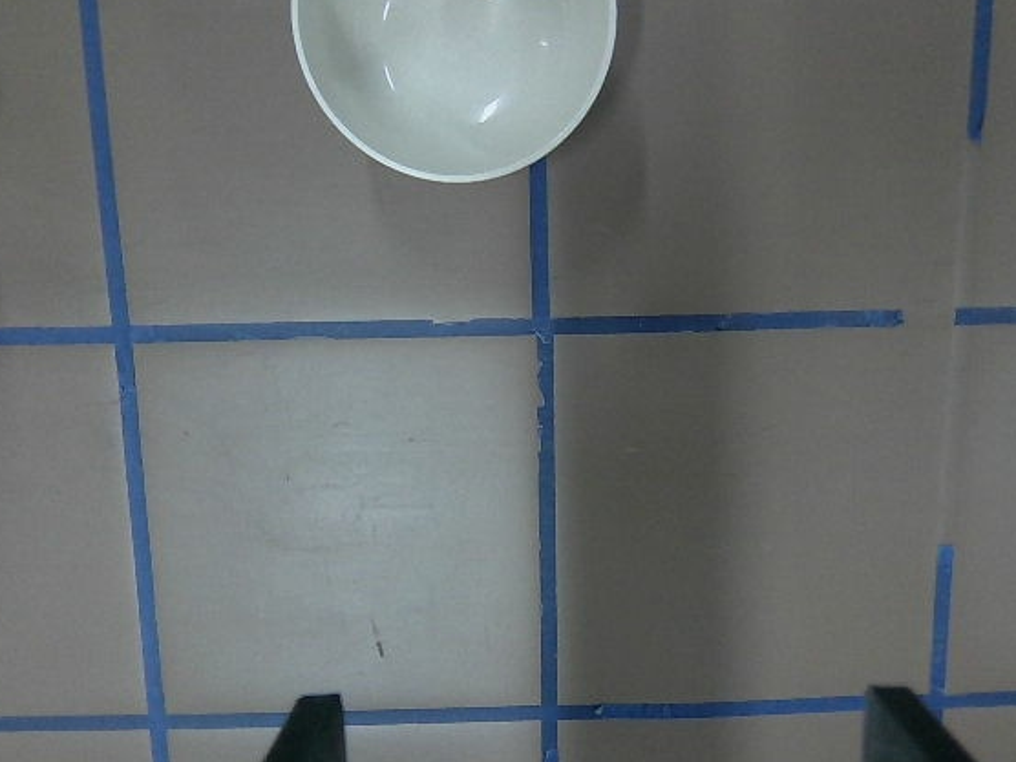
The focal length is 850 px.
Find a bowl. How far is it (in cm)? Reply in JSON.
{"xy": [457, 70], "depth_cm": 46.1}
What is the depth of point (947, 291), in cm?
48.0
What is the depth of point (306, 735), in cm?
12.9
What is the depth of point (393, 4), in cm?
44.9
